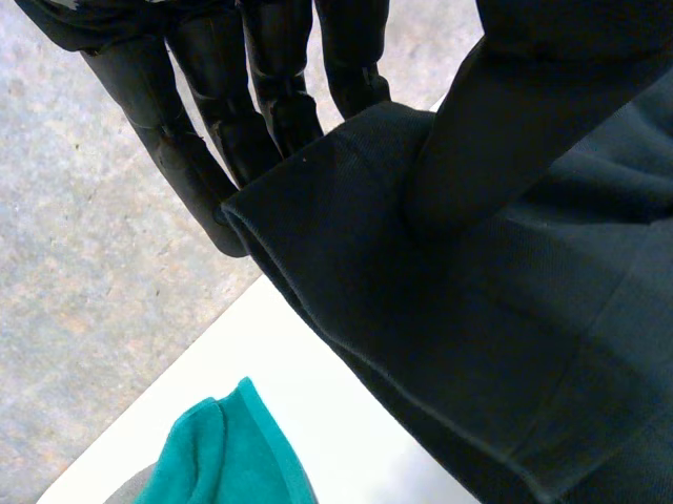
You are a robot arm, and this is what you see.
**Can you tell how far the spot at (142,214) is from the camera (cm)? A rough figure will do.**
60 cm.

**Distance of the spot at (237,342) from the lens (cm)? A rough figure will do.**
59 cm.

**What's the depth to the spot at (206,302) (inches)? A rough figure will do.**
26 in.

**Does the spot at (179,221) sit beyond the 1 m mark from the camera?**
No.

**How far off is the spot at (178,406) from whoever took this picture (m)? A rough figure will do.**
0.55 m.

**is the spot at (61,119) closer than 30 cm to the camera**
No.

